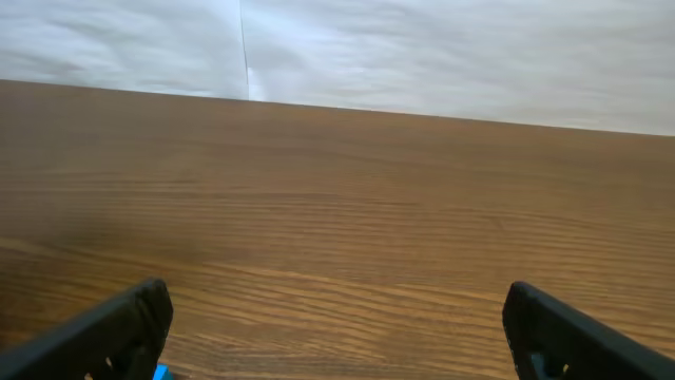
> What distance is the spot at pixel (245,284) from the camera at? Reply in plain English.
The picture puts the spot at pixel (245,284) at a depth of 29.5 cm.
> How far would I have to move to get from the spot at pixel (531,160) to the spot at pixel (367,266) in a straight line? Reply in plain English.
distance from the spot at pixel (531,160) to the spot at pixel (367,266) is roughly 32.0 cm
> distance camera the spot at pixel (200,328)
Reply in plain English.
From the viewpoint of this photo, the spot at pixel (200,328) is 25.8 cm away.
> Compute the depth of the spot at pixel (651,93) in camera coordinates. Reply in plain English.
From the viewpoint of this photo, the spot at pixel (651,93) is 54.0 cm away.
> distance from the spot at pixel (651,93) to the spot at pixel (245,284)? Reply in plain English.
The Euclidean distance from the spot at pixel (651,93) to the spot at pixel (245,284) measures 66.7 cm.
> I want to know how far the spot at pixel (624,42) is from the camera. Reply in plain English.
The distance between the lens and the spot at pixel (624,42) is 50.4 cm.
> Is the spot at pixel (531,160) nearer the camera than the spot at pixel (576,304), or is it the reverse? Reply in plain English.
Of the spot at pixel (531,160) and the spot at pixel (576,304), the one in front from the camera's view is the spot at pixel (576,304).
